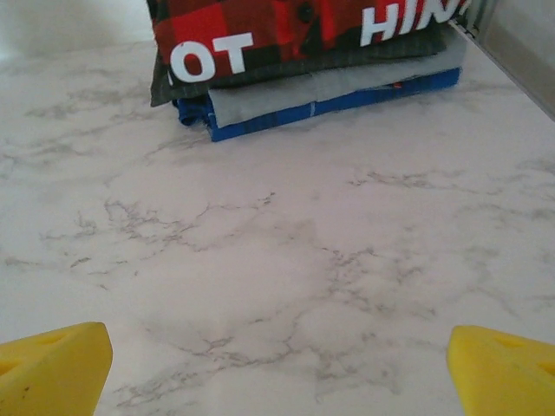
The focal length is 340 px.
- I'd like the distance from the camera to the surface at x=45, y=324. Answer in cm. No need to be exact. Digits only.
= 23
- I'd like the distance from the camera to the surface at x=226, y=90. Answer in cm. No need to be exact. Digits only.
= 31
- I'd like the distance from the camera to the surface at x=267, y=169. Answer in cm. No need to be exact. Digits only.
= 31
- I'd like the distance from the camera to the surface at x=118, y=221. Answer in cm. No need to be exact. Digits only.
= 28
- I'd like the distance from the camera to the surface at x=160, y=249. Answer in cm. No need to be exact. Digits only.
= 26
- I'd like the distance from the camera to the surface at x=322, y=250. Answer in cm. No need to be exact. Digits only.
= 25
